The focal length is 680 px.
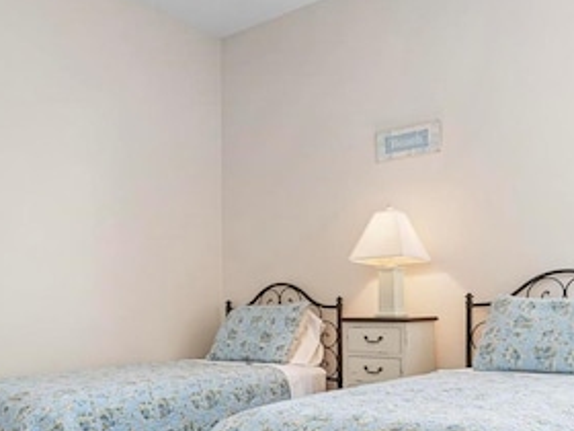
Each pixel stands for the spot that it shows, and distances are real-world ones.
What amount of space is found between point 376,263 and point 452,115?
870 millimetres

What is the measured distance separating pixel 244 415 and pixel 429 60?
2499 millimetres

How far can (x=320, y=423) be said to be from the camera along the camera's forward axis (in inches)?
67.5

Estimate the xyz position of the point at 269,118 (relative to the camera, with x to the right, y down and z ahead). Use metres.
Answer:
(-0.11, -0.61, 4.50)

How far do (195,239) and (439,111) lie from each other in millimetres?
1768

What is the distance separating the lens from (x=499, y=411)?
1.75 meters

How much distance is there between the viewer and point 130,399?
2.71 meters

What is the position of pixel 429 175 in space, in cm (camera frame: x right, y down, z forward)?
(77, -20, 368)

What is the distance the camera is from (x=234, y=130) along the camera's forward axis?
15.4 feet

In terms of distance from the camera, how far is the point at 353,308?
394cm

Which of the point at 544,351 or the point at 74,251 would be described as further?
the point at 74,251

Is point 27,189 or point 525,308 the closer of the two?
point 525,308

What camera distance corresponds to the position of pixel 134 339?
3990 mm

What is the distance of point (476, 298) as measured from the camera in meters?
3.42

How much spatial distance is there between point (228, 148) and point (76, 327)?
1.65 metres

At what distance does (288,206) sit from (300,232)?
20 cm

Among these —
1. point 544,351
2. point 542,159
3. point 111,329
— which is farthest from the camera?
point 111,329

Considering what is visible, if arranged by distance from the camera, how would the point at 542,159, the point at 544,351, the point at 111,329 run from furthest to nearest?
the point at 111,329, the point at 542,159, the point at 544,351

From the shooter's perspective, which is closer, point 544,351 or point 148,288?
point 544,351

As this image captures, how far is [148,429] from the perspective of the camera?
270 centimetres

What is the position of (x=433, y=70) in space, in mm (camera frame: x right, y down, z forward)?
(789, -758, 3733)

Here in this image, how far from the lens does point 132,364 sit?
3.69 meters

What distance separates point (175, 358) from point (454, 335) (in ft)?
5.83
